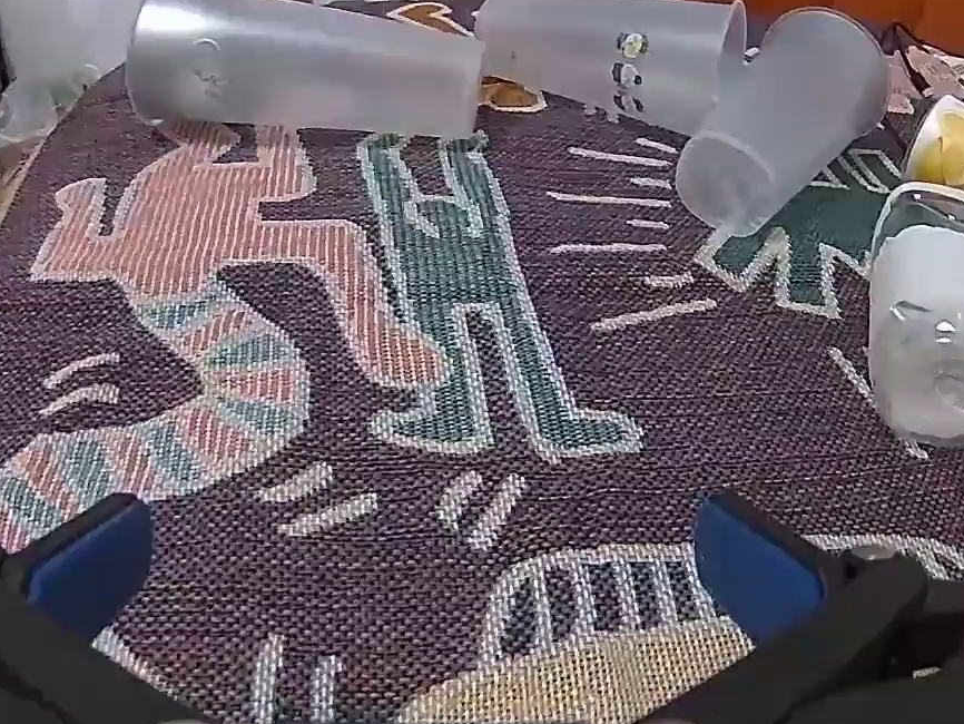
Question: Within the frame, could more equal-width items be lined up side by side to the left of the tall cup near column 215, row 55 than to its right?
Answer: no

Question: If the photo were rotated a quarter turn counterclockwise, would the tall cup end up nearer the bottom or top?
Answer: bottom

